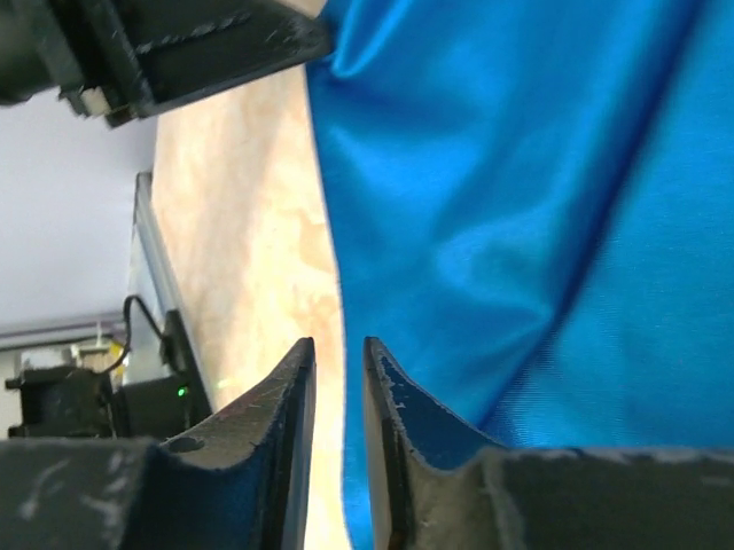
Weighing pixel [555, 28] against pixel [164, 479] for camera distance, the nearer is pixel [164, 479].
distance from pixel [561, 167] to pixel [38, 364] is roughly 807 millimeters
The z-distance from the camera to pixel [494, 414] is 162 millimeters.
